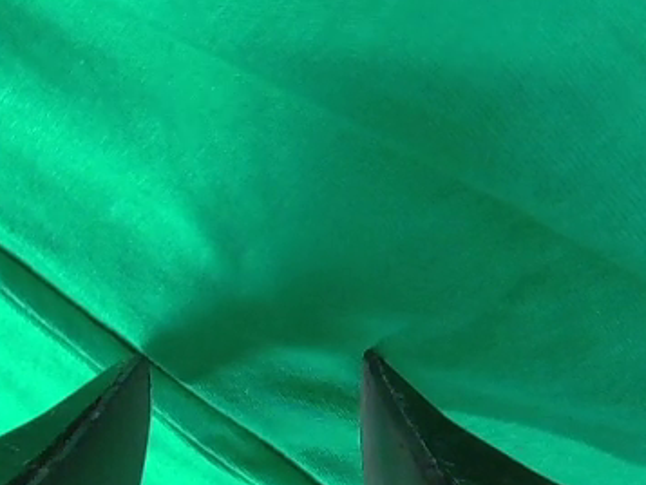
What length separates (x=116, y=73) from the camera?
0.382 ft

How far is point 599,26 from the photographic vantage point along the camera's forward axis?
93mm

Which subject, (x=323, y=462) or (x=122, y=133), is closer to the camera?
(x=122, y=133)

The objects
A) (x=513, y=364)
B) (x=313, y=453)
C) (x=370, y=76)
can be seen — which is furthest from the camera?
(x=313, y=453)

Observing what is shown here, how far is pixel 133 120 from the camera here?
12.1 cm

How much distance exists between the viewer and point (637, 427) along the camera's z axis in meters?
0.132

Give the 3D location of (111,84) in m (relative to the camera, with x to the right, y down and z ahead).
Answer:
(-0.035, -0.026, 0.118)

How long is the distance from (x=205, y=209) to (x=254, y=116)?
0.022m

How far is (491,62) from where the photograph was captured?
0.099 m

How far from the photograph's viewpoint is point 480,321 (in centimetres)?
12.5

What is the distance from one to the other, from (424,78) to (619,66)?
2.5 cm

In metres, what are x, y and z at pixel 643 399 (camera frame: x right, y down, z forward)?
(0.056, 0.028, 0.127)

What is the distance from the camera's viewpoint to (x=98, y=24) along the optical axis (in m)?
0.112

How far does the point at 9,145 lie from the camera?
0.131 m

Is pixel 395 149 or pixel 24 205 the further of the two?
pixel 24 205

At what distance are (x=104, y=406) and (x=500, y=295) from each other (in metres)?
0.067

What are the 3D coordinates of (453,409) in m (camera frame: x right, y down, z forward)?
(0.026, 0.034, 0.143)

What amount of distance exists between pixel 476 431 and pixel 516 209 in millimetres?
56

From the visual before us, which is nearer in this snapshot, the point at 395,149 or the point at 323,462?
the point at 395,149

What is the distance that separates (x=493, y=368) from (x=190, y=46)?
0.076 m

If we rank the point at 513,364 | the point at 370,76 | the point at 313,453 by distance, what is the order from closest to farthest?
the point at 370,76, the point at 513,364, the point at 313,453

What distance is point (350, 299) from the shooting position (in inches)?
5.18

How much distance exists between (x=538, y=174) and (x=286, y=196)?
0.041 meters
